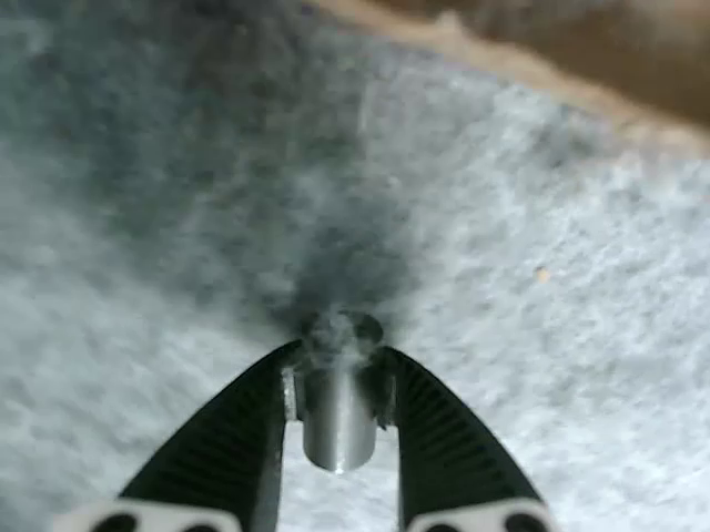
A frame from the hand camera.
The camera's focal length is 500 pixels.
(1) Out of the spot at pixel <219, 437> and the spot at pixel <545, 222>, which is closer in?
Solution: the spot at pixel <219, 437>
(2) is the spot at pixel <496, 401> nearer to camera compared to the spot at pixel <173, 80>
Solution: no
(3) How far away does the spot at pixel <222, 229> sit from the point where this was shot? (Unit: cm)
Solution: 11.5 centimeters
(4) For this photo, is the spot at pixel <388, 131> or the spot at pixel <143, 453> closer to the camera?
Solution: the spot at pixel <388, 131>
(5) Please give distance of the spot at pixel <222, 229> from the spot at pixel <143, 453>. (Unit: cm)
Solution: 6.8 centimeters
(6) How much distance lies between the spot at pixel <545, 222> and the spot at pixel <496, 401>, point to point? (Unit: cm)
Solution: 4.9 centimeters
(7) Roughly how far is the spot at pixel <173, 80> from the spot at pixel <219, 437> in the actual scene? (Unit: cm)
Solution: 7.2 centimeters
